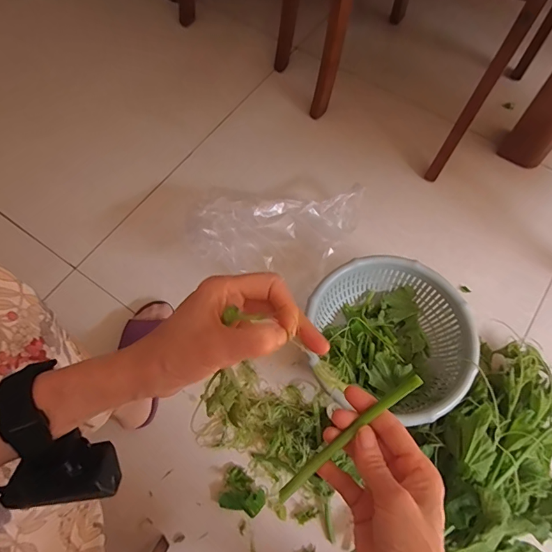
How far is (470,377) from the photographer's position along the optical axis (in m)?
0.648

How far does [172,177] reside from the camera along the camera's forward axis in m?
0.951

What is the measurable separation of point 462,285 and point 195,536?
2.200 feet

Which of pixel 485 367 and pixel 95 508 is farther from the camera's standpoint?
pixel 485 367

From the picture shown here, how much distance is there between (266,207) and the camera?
776 millimetres

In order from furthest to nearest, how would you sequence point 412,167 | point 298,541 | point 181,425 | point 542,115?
point 412,167
point 542,115
point 181,425
point 298,541

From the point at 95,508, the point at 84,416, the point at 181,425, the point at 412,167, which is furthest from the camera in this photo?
the point at 412,167

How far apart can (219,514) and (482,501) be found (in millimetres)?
399

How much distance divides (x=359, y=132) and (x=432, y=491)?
936 mm

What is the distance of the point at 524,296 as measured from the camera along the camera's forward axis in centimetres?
84.2

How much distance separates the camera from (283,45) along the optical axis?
1.035 m

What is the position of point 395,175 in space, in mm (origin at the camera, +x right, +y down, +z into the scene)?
(294, -247, 1006)

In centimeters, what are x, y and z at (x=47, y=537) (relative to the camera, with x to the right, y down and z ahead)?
(-21.7, 24.8, 38.9)

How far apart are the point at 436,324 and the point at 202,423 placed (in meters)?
0.461

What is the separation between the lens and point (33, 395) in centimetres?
25.7

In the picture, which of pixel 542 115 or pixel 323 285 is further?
pixel 542 115

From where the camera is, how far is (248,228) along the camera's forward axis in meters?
0.798

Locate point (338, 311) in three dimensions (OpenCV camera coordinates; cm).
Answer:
(12.0, 6.9, 79.3)

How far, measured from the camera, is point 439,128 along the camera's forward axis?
3.232 ft

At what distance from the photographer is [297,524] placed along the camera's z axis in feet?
2.171

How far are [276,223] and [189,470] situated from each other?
0.466m

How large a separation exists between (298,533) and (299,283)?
0.422 metres

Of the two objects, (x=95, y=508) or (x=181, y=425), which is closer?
(x=95, y=508)
